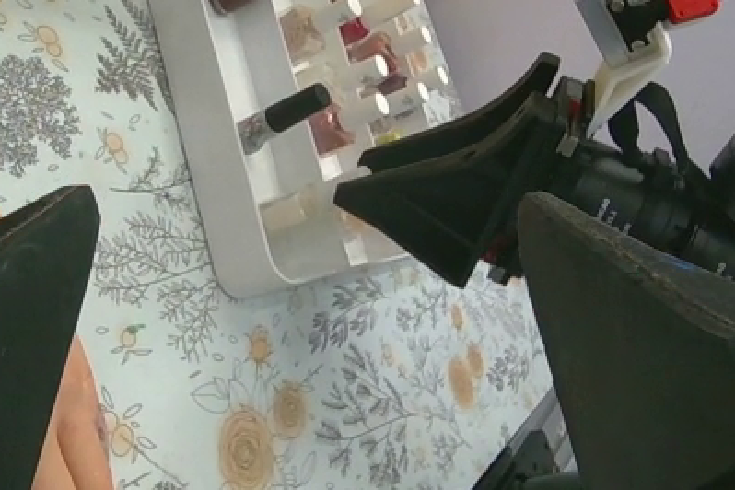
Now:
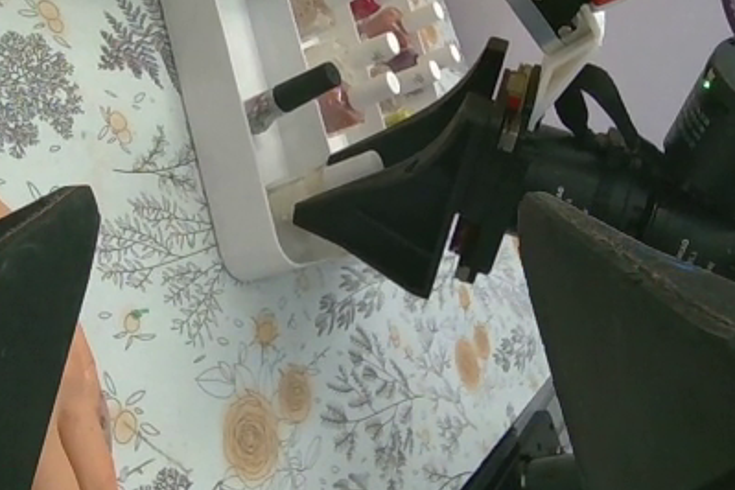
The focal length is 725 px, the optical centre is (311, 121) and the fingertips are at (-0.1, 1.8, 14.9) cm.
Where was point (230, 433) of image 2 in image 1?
[225, 448]
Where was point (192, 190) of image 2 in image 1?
[186, 209]
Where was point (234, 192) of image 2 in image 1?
[228, 210]
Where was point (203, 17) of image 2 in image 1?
[197, 41]
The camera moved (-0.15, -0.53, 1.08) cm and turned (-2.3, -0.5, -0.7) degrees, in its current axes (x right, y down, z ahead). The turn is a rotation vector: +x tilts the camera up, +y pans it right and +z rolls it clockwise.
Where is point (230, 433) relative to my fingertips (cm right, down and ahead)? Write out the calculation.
Same point in image 1: (225, 448)
Lens distortion: small
With the camera's turn undone = (225, 448) rotated by (2.3, 0.5, 0.7) degrees = (229, 412)
Parallax in y = 412 − 433 = -21 px
Pixels from centre = 412 − 121 = 291 px
Depth = (focal length × move down − pixels from centre × move ahead) / parallax = (725 × (-0.53) − 291 × 1.08) / (-21) = (-384.25 − 314.28) / (-21) = -698.53 / (-21) = 33.3 cm
Right of the camera = (x − centre x) × depth / focal length = (230 − 311) × 33.3 / 725 = -3.7 cm
Down from the camera = (y − centre y) × depth / focal length = (433 − 121) × 33.3 / 725 = 14.3 cm
Offset = (right, down, depth) − fingertips = (-3.7, 14.3, 33.3) − (-0.1, 1.8, 14.9) = (-3.6, 12.5, 18.4) cm
If I closed now, would that point be between the fingertips? no
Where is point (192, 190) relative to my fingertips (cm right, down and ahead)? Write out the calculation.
Same point in image 1: (186, 209)
Lens distortion: small
With the camera's turn undone = (186, 209) rotated by (2.3, 0.5, 0.7) degrees = (192, 178)
Parallax in y = 178 − 190 = -12 px
Pixels from centre = 178 − 121 = 57 px
Depth = (focal length × move down − pixels from centre × move ahead) / parallax = (725 × (-0.53) − 57 × 1.08) / (-12) = (-384.25 − 61.56) / (-12) = -445.81 / (-12) = 37.2 cm
Right of the camera = (x − centre x) × depth / focal length = (192 − 311) × 37.2 / 725 = -6.1 cm
Down from the camera = (y − centre y) × depth / focal length = (190 − 121) × 37.2 / 725 = 3.5 cm
Offset = (right, down, depth) − fingertips = (-6.1, 3.5, 37.2) − (-0.1, 1.8, 14.9) = (-6.0, 1.7, 22.3) cm
If I closed now, would that point be between the fingertips? no
